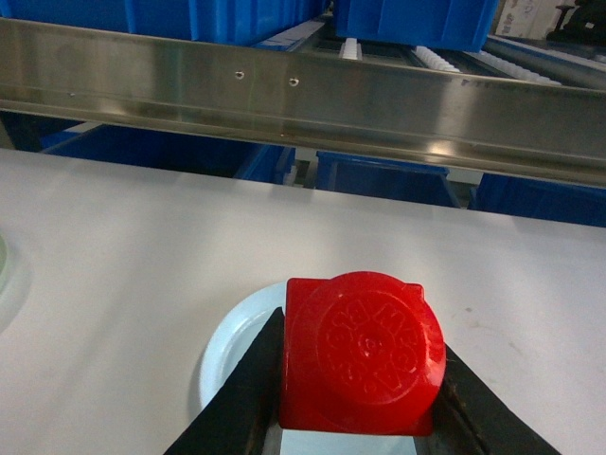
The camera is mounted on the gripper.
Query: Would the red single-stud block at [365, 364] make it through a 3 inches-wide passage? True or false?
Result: True.
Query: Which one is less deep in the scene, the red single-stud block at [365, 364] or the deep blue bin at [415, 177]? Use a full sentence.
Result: The red single-stud block at [365, 364] and the deep blue bin at [415, 177] differ in depth, and the closer of them is the red single-stud block.
